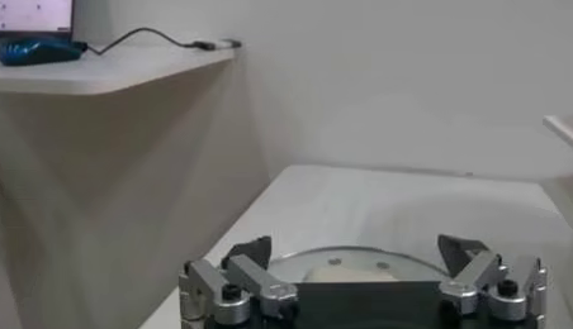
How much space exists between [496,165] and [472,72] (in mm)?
162

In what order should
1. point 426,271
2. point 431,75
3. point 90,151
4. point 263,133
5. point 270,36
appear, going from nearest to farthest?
point 426,271, point 431,75, point 270,36, point 263,133, point 90,151

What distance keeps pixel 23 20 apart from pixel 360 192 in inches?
26.64

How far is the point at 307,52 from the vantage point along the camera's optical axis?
0.71 metres

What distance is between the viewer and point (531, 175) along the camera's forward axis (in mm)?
647

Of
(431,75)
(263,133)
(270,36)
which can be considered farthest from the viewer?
(263,133)

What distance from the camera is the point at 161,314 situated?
44.0cm

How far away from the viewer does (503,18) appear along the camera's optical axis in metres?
0.58

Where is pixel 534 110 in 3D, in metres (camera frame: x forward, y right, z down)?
(0.613, 0.392, -0.085)

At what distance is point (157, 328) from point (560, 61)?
638 millimetres

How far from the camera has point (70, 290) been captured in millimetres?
1114

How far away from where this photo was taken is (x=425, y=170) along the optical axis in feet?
2.32

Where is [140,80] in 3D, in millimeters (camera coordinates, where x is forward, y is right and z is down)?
(515, -173, -101)

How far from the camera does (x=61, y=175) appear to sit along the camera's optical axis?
99.3cm

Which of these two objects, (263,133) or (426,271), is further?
(263,133)

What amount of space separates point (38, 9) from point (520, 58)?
32.60 inches

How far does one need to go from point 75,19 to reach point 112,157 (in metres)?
0.28

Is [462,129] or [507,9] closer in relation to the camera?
[507,9]

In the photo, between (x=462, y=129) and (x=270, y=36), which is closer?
(x=462, y=129)

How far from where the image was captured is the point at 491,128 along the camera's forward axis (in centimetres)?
64.5

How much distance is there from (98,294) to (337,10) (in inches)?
34.92

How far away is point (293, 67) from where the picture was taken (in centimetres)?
73.1

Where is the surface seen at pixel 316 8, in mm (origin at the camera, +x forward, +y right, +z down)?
(682, 51, -261)
